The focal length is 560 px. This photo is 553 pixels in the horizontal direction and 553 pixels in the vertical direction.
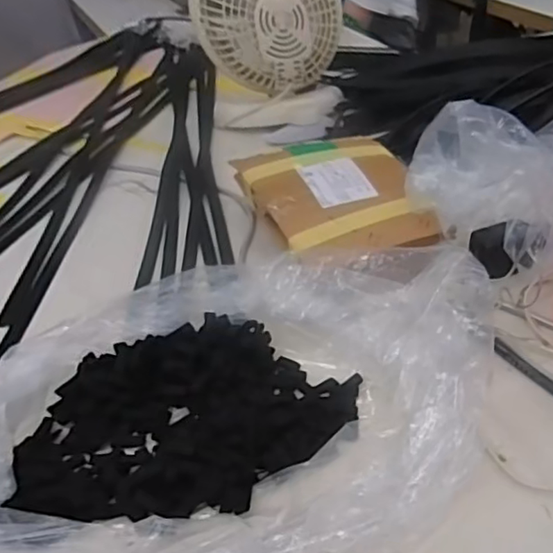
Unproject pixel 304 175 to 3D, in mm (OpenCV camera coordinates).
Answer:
(43, -109, 691)

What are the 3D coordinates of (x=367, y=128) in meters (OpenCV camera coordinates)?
(0.161, -0.231, 0.951)

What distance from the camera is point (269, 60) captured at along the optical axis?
91.4 cm

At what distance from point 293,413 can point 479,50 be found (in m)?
0.866

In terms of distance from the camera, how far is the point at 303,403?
1.549 ft

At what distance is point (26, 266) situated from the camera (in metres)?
0.737

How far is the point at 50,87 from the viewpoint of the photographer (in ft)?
3.931

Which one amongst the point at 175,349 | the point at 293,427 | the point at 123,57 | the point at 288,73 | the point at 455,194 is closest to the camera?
the point at 293,427

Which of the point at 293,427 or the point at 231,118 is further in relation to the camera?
the point at 231,118

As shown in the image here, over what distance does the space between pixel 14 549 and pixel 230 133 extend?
0.728 metres

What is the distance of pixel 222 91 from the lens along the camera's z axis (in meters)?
1.096

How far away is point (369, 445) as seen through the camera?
43.0 cm

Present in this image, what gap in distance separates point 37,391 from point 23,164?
0.538m

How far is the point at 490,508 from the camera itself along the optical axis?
1.201 feet

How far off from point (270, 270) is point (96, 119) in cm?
62.8

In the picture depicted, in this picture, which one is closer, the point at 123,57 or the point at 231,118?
the point at 231,118

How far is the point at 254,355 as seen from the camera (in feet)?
1.736

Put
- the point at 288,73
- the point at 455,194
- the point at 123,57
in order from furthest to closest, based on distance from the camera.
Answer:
the point at 123,57
the point at 288,73
the point at 455,194

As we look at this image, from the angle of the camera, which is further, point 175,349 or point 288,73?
point 288,73

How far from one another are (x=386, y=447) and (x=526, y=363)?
0.171 meters

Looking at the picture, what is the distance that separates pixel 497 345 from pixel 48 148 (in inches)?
29.79

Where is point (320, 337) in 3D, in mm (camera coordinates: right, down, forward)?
(46, 63, 536)

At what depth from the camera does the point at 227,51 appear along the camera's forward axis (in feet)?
3.042
